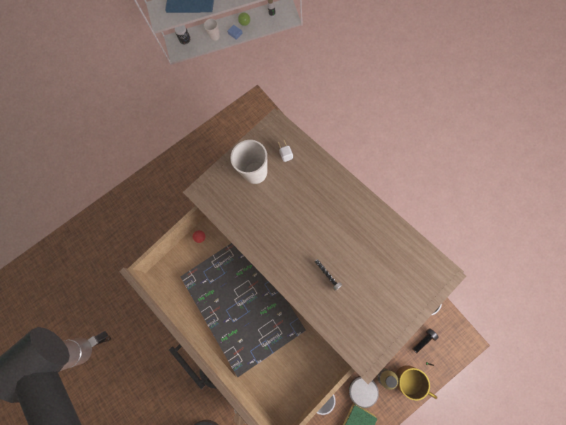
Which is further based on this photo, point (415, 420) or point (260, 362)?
point (415, 420)

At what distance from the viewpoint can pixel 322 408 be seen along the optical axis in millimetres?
1113

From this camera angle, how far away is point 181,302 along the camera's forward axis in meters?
0.854

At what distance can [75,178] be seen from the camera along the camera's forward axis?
217.8 cm

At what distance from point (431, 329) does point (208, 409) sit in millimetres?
728

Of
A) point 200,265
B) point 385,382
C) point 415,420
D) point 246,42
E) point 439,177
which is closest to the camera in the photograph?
point 200,265

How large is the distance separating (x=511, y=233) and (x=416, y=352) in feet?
3.550

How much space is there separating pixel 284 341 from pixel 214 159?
81.5cm

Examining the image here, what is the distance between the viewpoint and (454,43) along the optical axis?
7.267ft

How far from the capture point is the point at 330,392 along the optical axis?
0.720 meters

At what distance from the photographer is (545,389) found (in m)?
1.713

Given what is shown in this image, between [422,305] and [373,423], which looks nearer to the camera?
[422,305]

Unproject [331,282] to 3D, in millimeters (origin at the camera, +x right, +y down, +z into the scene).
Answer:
(93, 133, 740)

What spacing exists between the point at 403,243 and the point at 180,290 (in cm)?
48.9

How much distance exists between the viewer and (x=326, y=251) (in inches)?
29.77

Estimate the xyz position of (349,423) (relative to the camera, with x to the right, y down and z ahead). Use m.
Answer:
(0.191, 0.608, 1.118)

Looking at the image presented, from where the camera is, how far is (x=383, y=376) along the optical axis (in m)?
1.103
